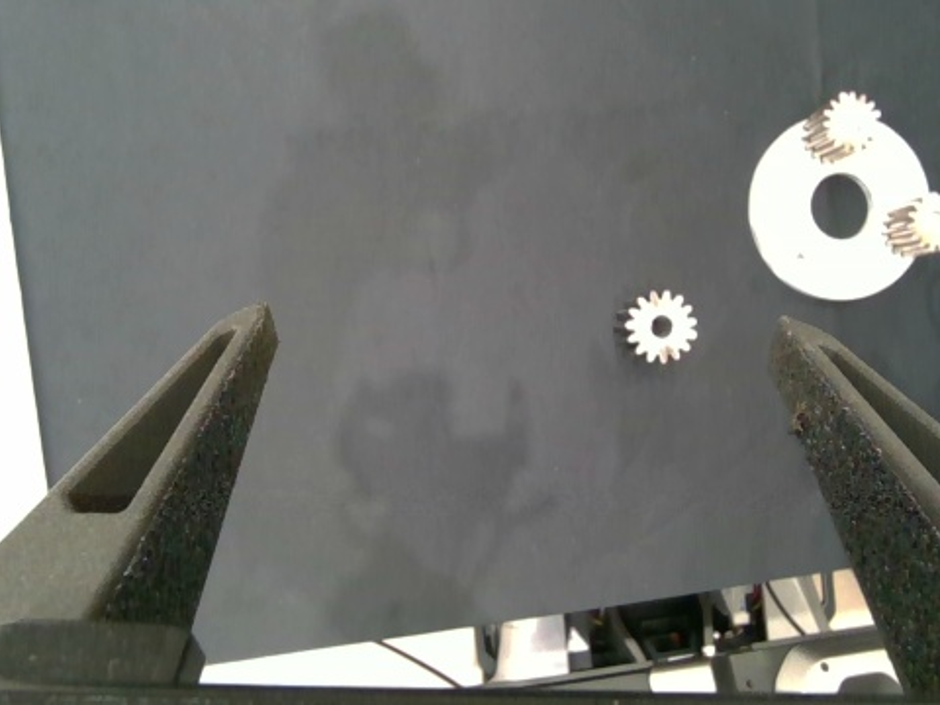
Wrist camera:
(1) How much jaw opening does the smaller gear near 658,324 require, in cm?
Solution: The smaller gear near 658,324: about 5 centimetres.
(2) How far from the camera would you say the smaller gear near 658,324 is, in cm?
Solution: It's 45 centimetres away.
